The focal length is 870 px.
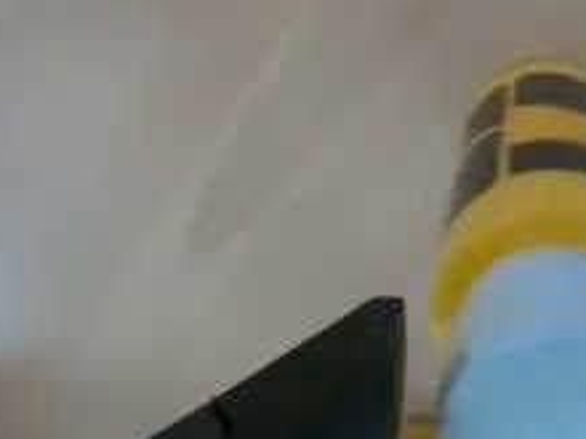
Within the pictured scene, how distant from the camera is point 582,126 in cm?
13.3

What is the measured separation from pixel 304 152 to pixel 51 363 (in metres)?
0.088

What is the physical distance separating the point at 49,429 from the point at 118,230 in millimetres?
64

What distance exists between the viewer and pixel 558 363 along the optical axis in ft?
0.289

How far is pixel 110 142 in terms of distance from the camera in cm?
20.2

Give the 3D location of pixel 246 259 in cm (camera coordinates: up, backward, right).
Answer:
(-0.9, -20.7, -0.9)

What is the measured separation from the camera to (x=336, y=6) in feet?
0.578

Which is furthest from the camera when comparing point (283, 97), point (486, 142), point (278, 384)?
point (283, 97)

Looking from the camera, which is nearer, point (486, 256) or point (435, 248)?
point (486, 256)

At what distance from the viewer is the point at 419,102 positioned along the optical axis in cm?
18.1

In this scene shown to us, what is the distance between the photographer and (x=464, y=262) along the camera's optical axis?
0.364 feet

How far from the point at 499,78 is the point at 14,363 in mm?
141

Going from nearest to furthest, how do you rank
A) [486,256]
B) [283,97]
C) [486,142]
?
[486,256]
[486,142]
[283,97]

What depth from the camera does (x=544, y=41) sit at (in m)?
0.168

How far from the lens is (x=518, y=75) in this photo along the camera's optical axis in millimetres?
163

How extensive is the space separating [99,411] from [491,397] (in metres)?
0.162

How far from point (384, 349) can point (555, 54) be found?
10.1cm

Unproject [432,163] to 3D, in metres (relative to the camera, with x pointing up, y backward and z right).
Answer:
(0.012, -0.186, 0.031)

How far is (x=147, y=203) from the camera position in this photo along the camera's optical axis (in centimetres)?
20.7

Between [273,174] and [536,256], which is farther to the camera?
[273,174]

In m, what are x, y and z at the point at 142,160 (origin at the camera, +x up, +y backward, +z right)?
(0.013, -0.202, -0.031)

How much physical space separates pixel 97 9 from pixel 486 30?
0.262ft

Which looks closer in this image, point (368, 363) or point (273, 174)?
point (368, 363)
